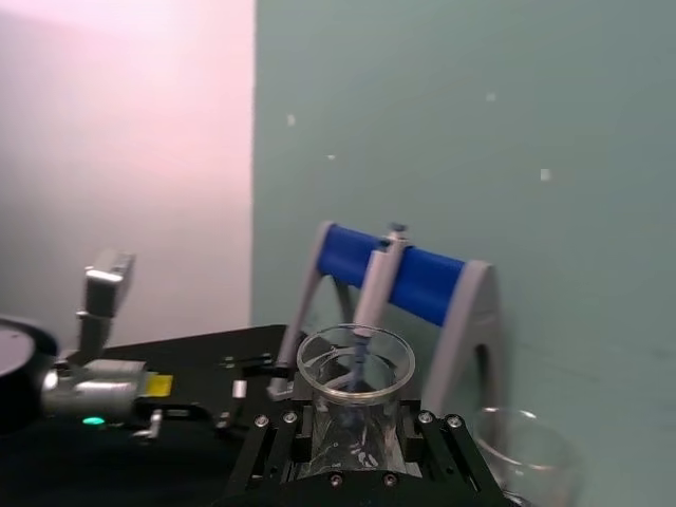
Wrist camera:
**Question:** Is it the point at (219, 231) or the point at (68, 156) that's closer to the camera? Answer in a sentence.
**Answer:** Comparing the point at (219, 231) and the point at (68, 156), the smaller distance from the camera belongs to the point at (68, 156).

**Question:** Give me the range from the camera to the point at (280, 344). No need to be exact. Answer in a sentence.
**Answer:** From where the picture was taken, the point at (280, 344) is about 0.82 metres away.

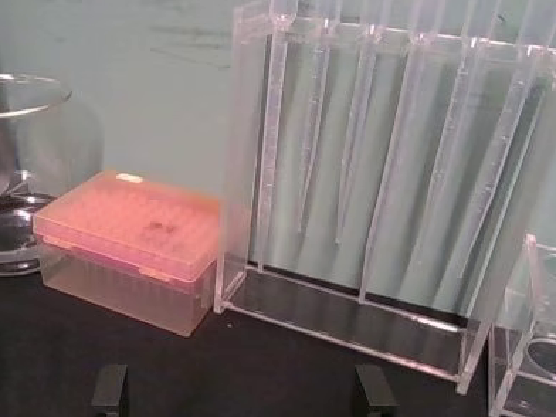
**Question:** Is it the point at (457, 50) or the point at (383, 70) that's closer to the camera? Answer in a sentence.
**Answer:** Comparing the point at (457, 50) and the point at (383, 70), the smaller distance from the camera belongs to the point at (457, 50).

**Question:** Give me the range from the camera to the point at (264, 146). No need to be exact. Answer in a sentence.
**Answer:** From where the picture was taken, the point at (264, 146) is about 0.36 metres away.

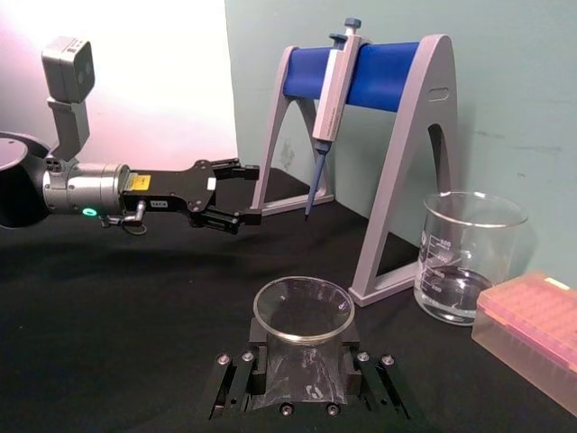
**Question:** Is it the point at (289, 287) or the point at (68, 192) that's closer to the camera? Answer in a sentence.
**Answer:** Comparing the point at (289, 287) and the point at (68, 192), the smaller distance from the camera belongs to the point at (289, 287).

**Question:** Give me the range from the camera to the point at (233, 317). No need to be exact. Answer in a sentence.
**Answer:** From where the picture was taken, the point at (233, 317) is about 0.38 metres away.

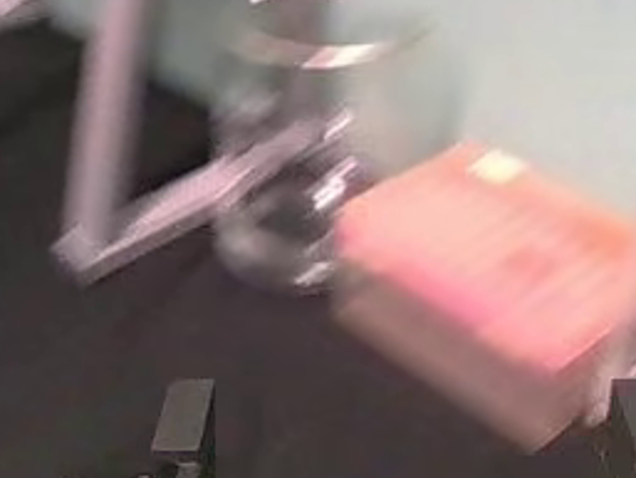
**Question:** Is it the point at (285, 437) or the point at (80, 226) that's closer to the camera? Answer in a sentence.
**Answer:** Comparing the point at (285, 437) and the point at (80, 226), the smaller distance from the camera belongs to the point at (285, 437).

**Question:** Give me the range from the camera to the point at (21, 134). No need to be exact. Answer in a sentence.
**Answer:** From where the picture was taken, the point at (21, 134) is about 0.56 metres away.

